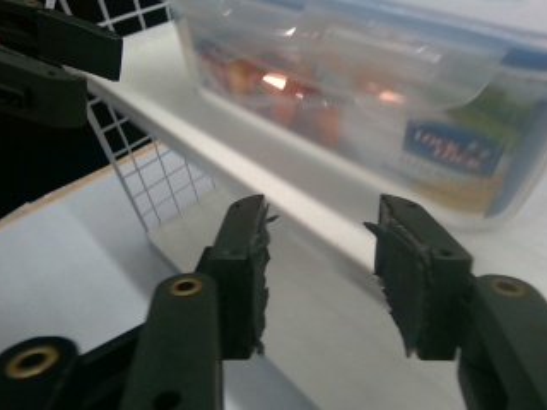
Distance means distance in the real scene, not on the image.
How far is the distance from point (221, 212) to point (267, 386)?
18.7 centimetres

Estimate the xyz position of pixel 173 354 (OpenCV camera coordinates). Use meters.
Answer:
(-0.014, 0.022, 0.054)

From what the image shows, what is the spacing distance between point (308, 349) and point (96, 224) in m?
0.292

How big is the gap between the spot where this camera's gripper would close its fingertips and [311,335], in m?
0.213

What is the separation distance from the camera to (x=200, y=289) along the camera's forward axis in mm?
69

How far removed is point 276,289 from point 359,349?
0.088 metres

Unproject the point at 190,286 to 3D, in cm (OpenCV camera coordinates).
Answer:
(-1.6, 1.5, 7.1)

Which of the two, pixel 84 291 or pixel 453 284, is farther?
pixel 84 291

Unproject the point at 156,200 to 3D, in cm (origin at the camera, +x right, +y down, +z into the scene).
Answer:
(-14.1, -0.5, 45.5)

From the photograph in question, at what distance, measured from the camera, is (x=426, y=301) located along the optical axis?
72 mm

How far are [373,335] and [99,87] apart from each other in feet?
0.874

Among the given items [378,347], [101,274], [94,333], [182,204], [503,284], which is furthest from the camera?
[182,204]

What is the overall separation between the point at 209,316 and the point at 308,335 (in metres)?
0.258

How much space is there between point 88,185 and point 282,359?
0.355 meters

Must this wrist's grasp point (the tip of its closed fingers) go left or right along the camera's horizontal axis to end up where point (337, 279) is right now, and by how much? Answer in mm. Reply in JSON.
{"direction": "right", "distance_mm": 45}

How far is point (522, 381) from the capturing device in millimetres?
49

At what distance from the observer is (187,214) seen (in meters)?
0.415

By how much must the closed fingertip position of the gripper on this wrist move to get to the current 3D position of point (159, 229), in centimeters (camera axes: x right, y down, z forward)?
(-13.5, 1.8, 29.2)

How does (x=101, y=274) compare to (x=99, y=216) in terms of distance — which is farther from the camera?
(x=99, y=216)

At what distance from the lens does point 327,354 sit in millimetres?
288

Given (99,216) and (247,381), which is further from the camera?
(99,216)

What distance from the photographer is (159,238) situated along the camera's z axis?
39.5 cm

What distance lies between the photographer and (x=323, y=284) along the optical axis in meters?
0.332

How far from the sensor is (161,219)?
0.431 m

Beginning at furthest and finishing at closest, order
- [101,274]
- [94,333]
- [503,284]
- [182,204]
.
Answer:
[182,204]
[101,274]
[94,333]
[503,284]

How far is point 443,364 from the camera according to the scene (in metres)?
0.271

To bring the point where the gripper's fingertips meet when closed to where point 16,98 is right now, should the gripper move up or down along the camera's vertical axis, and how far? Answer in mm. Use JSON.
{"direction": "up", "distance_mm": 49}
